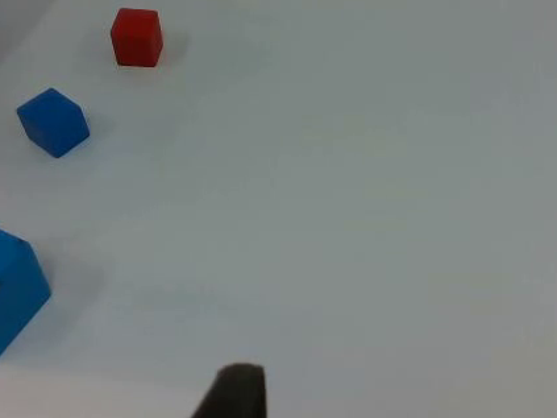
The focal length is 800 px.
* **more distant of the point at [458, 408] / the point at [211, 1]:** the point at [211, 1]
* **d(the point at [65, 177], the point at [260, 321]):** 0.169 m
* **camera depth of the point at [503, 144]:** 0.534 m
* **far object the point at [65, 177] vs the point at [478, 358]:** the point at [65, 177]
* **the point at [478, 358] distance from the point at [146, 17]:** 0.334 m
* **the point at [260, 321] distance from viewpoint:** 0.452 m
